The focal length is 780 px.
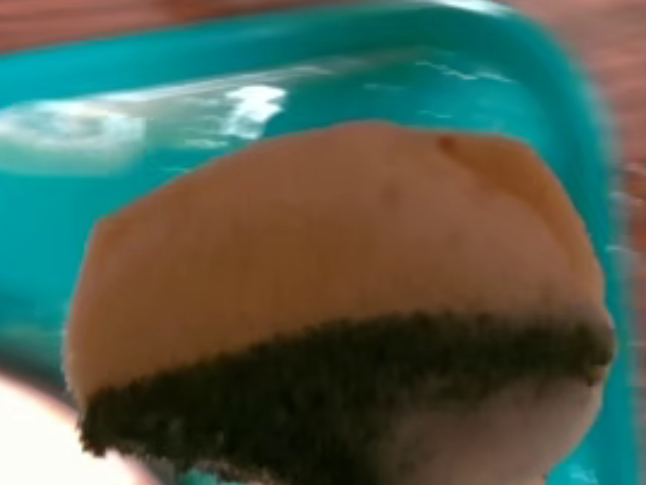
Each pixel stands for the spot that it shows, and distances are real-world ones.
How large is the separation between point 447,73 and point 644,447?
0.131m

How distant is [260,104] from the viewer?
0.217 meters

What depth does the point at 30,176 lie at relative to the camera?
0.743 ft

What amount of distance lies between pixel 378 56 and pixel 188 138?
5.7cm

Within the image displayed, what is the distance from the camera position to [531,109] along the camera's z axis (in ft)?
0.684

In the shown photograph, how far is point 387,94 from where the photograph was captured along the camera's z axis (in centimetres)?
21.3

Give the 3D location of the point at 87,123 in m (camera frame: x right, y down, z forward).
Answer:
(-0.064, -0.033, 0.222)

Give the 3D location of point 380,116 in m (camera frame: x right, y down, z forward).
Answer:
(0.017, -0.035, 0.215)

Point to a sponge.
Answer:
[332,279]

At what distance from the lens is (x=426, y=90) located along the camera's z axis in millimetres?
212

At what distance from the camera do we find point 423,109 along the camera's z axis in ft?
0.700

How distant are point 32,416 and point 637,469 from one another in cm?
18.2

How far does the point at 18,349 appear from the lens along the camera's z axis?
0.240 meters

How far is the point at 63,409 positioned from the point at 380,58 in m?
0.139

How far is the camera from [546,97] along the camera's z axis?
0.205m
